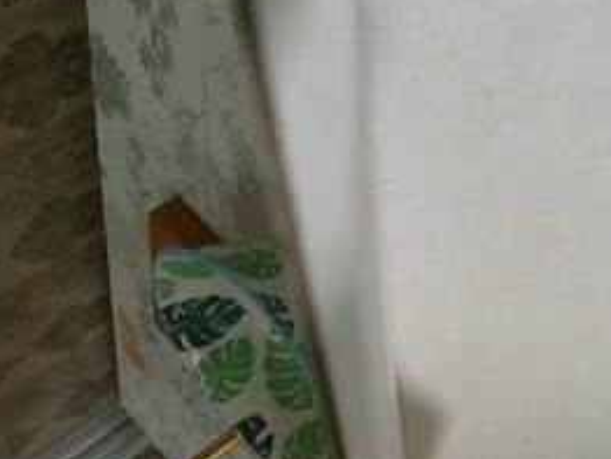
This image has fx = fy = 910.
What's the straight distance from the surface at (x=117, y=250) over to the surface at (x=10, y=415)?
23.7 centimetres

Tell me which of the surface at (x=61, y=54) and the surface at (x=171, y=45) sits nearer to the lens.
The surface at (x=171, y=45)

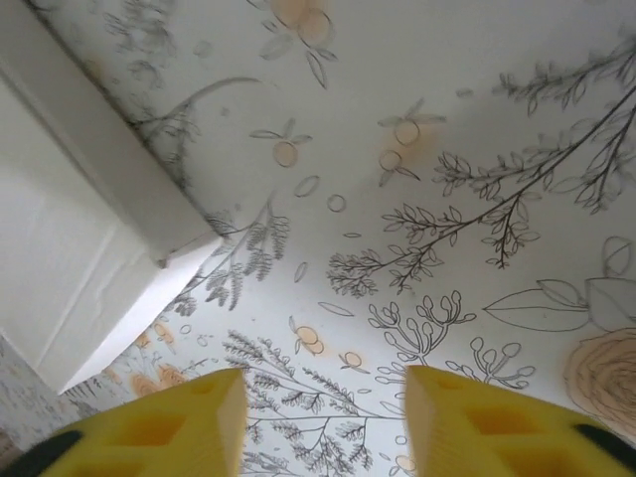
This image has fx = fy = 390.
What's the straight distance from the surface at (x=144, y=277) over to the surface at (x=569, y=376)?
14.1 centimetres

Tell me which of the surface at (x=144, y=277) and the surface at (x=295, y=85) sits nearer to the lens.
The surface at (x=295, y=85)

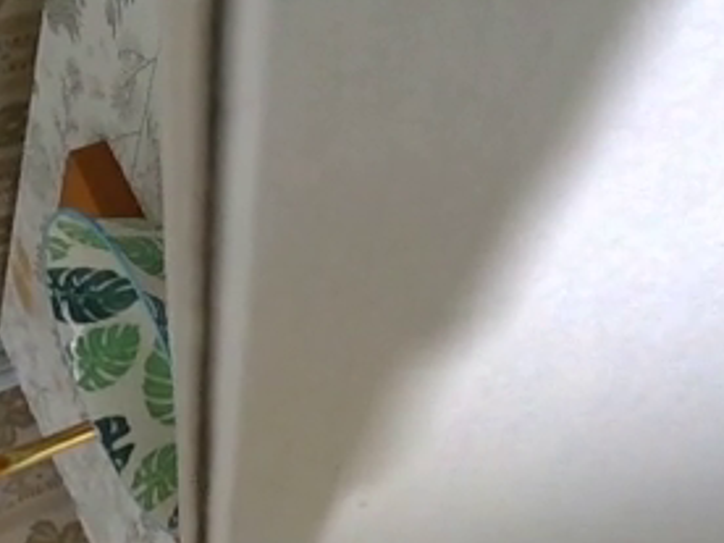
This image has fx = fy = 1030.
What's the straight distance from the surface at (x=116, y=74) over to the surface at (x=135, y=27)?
3.6 centimetres

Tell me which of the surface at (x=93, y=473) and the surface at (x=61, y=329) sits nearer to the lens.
The surface at (x=61, y=329)

